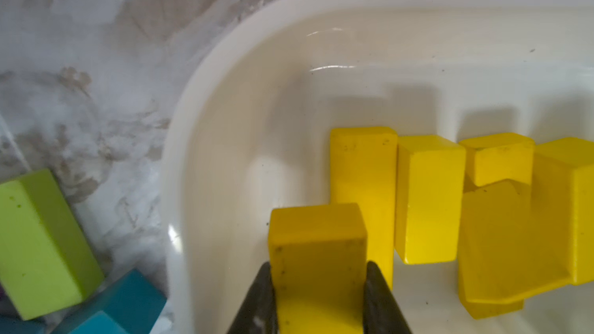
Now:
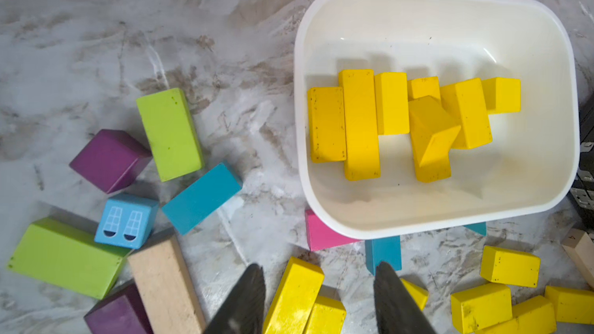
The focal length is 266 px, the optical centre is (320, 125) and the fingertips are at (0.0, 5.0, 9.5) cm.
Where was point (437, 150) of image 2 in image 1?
[502, 300]
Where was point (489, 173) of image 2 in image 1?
[591, 299]
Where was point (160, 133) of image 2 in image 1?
[4, 253]
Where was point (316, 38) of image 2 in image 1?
[284, 73]
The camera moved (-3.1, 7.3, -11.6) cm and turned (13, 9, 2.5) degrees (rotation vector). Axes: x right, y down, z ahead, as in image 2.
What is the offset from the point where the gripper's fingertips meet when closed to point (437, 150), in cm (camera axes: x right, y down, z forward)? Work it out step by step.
Match in image 1: (502, 300)
Lens distortion: small
With the camera's turn undone = (502, 300) rotated by (-13, -9, -2.5) degrees = (482, 369)
Parallax in y = 369 - 150 = 219 px
Pixels from centre = 369 - 125 = 244 px
Depth = (focal length * move down - pixels from centre * move ahead) / parallax = (266 * 7.3 - 244 * (-11.6)) / 219 = (1941.8 - (-2830.4)) / 219 = 4772.2 / 219 = 21.8 cm
Right of the camera = (x - centre x) * depth / focal length = (437 - 320) * 21.8 / 266 = 9.6 cm
Down from the camera = (y - centre y) * depth / focal length = (150 - 125) * 21.8 / 266 = 2.0 cm
Offset = (right, down, depth) - fingertips = (9.6, 2.0, 21.8) - (0.0, 5.0, 9.5) = (9.6, -3.0, 12.3) cm
Would the fingertips close on that exact spot? no
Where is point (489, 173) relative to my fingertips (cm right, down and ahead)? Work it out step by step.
Match in image 1: (591, 299)
Lens distortion: small
With the camera's turn undone = (591, 299) rotated by (-13, -9, -2.5) degrees = (563, 352)
Parallax in y = 352 - 173 = 179 px
Pixels from centre = 352 - 125 = 227 px
Depth = (focal length * move down - pixels from centre * move ahead) / parallax = (266 * 7.3 - 227 * (-11.6)) / 179 = (1941.8 - (-2633.2)) / 179 = 4575 / 179 = 25.6 cm
Right of the camera: about 16.3 cm
Down from the camera: about 4.3 cm
Offset = (right, down, depth) - fingertips = (16.3, 4.3, 25.6) - (0.0, 5.0, 9.5) = (16.3, -0.7, 16.1) cm
Would the fingertips close on that exact spot? no
